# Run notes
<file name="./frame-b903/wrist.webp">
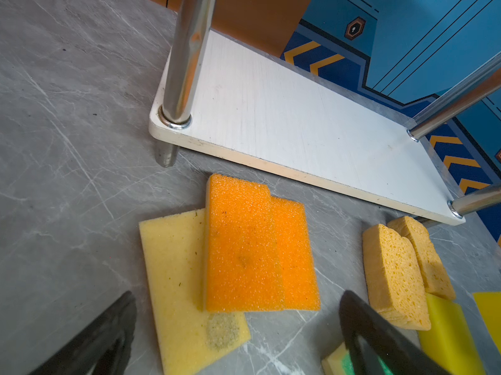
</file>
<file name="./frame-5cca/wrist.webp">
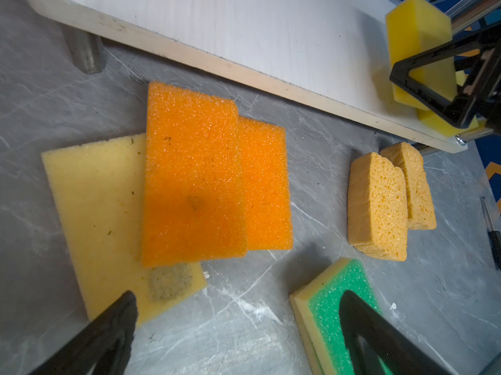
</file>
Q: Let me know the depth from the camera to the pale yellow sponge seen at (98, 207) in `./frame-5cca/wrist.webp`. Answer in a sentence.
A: The picture puts the pale yellow sponge seen at (98, 207) in `./frame-5cca/wrist.webp` at a depth of 128 millimetres.
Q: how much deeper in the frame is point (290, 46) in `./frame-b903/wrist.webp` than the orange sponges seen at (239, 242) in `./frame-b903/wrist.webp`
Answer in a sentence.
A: The depth of point (290, 46) in `./frame-b903/wrist.webp` minus the depth of the orange sponges seen at (239, 242) in `./frame-b903/wrist.webp` comes out to 328 millimetres.
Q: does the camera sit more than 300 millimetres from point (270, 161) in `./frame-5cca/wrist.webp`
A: No.
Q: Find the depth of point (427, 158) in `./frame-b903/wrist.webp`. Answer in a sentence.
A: The picture puts point (427, 158) in `./frame-b903/wrist.webp` at a depth of 432 millimetres.
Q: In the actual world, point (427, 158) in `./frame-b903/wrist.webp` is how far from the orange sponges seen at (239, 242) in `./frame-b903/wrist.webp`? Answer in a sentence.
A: In the real scene, point (427, 158) in `./frame-b903/wrist.webp` and the orange sponges seen at (239, 242) in `./frame-b903/wrist.webp` are separated by 442 millimetres, point to point.
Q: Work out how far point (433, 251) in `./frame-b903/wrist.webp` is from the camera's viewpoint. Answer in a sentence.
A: Relative to the camera, point (433, 251) in `./frame-b903/wrist.webp` sits at a depth of 349 millimetres.
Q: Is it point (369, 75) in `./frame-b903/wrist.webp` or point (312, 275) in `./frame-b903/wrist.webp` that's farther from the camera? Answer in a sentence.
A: From the camera's viewpoint, the farther of point (369, 75) in `./frame-b903/wrist.webp` and point (312, 275) in `./frame-b903/wrist.webp` is point (369, 75) in `./frame-b903/wrist.webp`.
